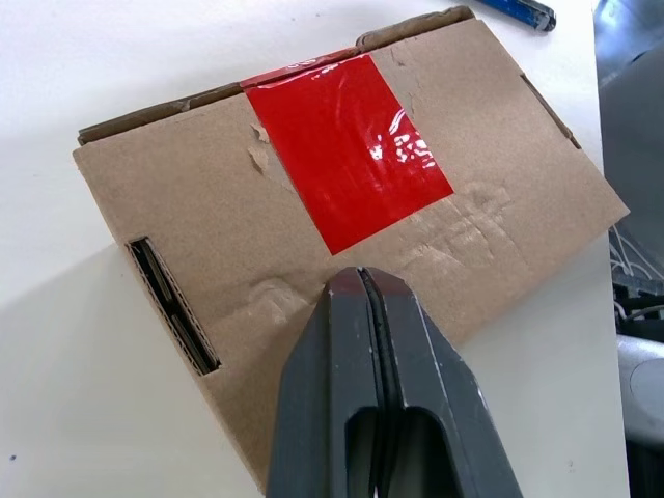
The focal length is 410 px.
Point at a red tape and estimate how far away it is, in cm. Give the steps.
Position in the image: (363, 170)
Endpoints: (311, 70), (392, 224)
Apparent span = sqrt((392 - 311)^2 + (224 - 70)^2) = 174 px
Physical span: about 4.8 cm
Depth = focal length * physical span / apparent span = 410 * 4.8 / 174 = 11.3 cm
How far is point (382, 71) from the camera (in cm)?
12.1
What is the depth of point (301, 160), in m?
0.106
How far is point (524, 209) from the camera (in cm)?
12.0
